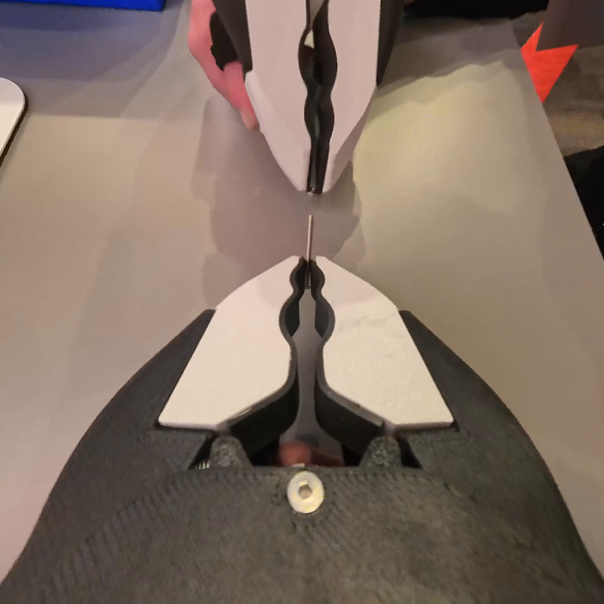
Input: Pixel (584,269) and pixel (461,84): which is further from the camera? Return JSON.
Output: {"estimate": "pixel (461,84)"}
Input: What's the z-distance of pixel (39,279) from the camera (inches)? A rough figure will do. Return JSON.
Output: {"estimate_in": 7}
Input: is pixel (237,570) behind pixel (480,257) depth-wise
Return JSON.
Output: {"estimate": false}
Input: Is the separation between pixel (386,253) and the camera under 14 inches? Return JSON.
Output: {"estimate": true}
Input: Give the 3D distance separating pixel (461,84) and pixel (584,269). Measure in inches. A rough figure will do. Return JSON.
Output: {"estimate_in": 7}
